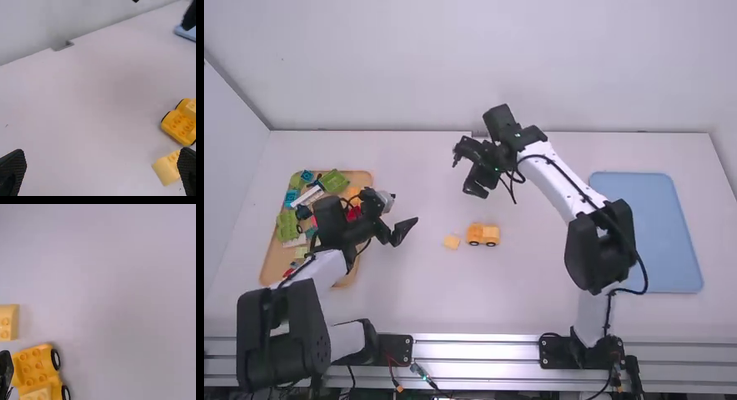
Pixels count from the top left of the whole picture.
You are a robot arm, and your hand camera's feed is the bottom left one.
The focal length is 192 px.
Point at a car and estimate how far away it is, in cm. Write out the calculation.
Pixel: (36, 368)
Endpoints: (14, 386), (59, 373)
Apparent span = sqrt((59 - 14)^2 + (386 - 373)^2) = 47 px
Physical span: about 5.6 cm
Depth = focal length * physical span / apparent span = 192 * 5.6 / 47 = 22.9 cm
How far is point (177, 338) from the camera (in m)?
0.265
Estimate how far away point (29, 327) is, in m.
0.265
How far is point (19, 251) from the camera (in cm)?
27.8
